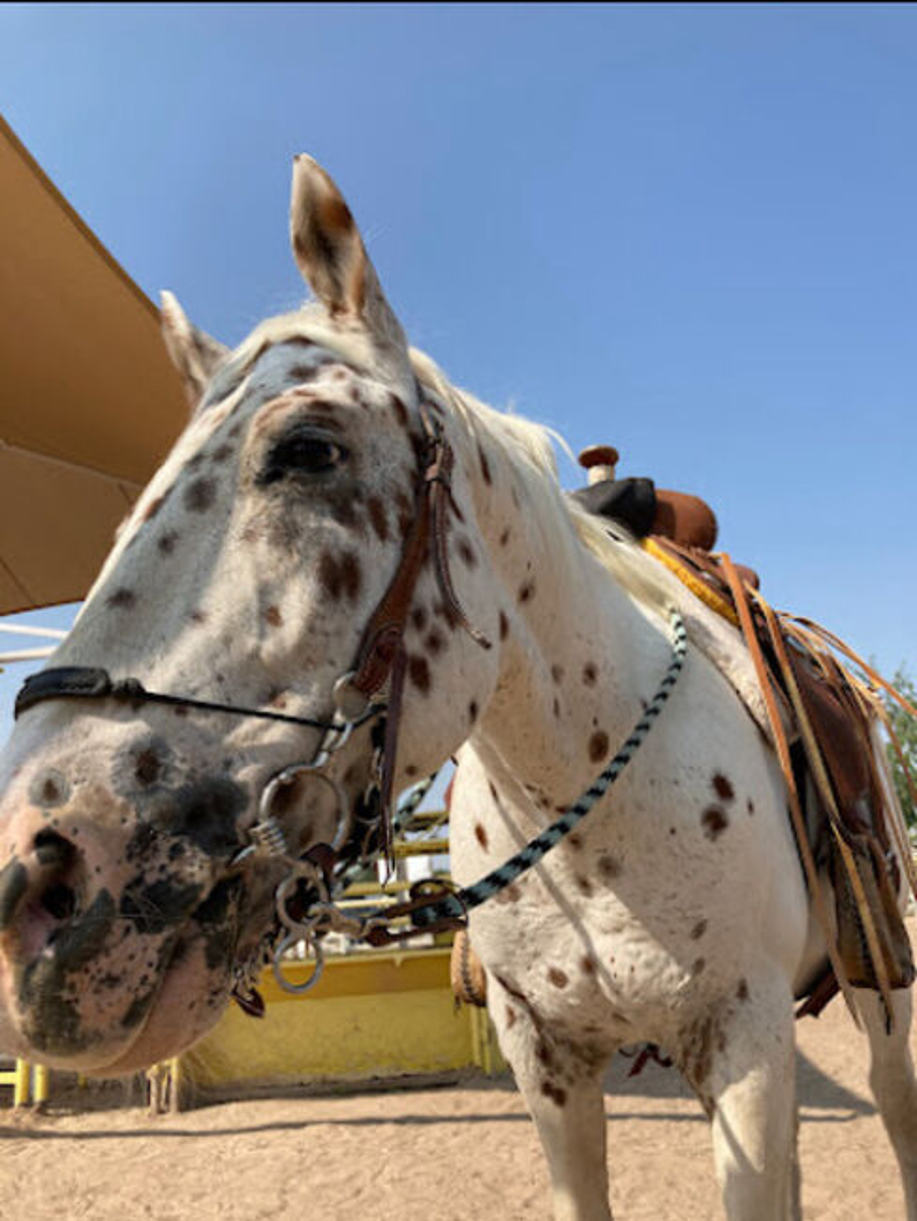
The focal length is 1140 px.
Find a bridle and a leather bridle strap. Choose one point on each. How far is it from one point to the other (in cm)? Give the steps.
Bridle: pixel (337, 731), depth ≈ 89.9 cm
Leather bridle strap: pixel (139, 695), depth ≈ 83.3 cm
Gap across the image ≈ 14.1 cm
Depth gap = 89.9 - 83.3 = 6.6 cm
Distance = sqrt(gap across the image^2 + depth gap^2) = sqrt(14.1^2 + 6.6^2) = 15.6 cm
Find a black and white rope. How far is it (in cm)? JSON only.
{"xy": [566, 818], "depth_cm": 119.4}
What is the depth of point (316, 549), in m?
0.933
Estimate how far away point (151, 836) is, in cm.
81.1
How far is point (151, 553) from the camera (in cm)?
90.4
